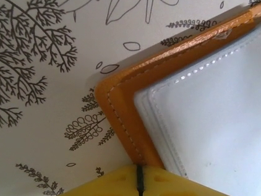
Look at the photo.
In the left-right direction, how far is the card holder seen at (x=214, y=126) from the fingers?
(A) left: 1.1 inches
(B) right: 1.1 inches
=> (B) right: 1.1 inches
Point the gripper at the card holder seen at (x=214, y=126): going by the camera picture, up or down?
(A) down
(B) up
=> (B) up
